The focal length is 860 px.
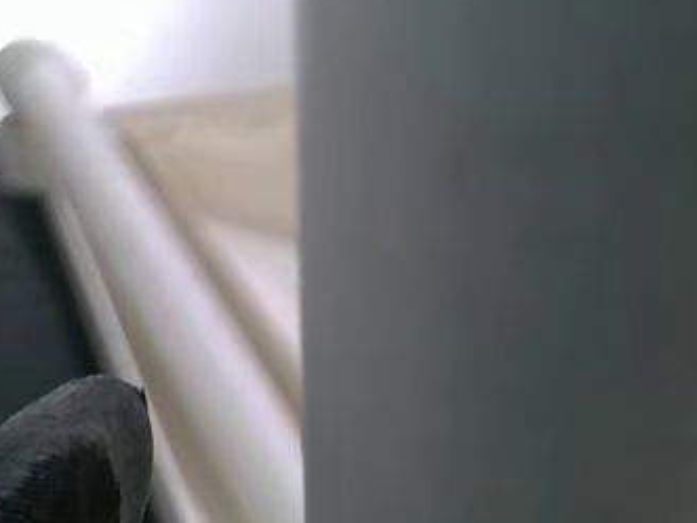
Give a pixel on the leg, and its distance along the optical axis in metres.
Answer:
(624, 311), 0.045 metres

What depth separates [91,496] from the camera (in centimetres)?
7.6

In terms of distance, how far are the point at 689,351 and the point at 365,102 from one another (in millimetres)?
25

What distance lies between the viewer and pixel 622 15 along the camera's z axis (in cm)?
4.0

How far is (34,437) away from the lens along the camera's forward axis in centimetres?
7.6

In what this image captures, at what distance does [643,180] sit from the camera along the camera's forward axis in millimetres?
43

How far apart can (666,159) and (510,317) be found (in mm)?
12

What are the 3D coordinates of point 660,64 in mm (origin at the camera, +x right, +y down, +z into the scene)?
(15, -9, 41)

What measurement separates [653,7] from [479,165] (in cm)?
1.2

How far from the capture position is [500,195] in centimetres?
4.6

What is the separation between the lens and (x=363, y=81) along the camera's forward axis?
55 mm

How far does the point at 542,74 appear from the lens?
43mm

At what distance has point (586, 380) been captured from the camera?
0.047 meters

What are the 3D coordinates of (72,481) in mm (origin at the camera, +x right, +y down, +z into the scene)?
(-25, 20, 73)
